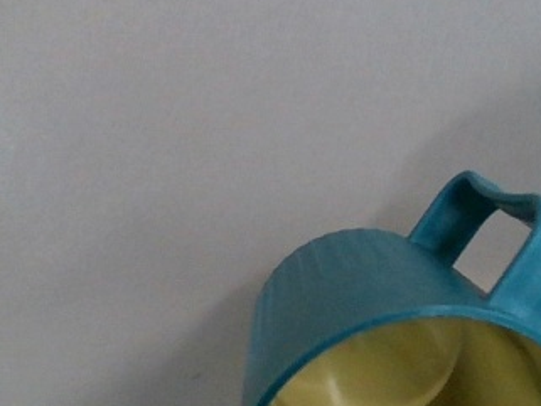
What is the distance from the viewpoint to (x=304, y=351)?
0.128 meters

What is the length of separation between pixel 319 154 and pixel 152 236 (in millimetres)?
94

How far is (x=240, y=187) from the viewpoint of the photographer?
32.4cm

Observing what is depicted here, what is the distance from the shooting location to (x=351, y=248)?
0.634ft

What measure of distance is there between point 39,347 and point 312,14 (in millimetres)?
223

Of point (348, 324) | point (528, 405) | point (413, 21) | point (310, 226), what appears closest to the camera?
point (348, 324)

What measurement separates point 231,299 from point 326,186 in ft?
0.251

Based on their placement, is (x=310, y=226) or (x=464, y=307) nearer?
(x=464, y=307)

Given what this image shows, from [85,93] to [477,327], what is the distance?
0.699 ft

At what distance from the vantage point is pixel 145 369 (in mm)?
349

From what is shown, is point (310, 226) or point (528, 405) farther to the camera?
point (310, 226)

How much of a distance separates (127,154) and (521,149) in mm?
192

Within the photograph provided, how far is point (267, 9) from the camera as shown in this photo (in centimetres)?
30.4

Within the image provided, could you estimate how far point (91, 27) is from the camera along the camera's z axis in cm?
31.0

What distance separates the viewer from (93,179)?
1.074ft

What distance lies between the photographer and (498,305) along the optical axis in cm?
14.1

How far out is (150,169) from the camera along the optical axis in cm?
32.4

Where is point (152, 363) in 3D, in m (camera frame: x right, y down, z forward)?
(-0.063, 0.085, 0.348)

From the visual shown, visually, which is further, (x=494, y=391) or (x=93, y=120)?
(x=93, y=120)

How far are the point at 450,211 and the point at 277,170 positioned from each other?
12.5 cm

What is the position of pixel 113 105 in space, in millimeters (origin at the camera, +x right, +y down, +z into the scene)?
(-76, -47, 318)

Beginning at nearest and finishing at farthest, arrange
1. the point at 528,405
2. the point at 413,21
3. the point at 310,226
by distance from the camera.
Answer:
the point at 528,405
the point at 413,21
the point at 310,226

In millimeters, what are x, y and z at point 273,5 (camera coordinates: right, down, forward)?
(2, -92, 304)
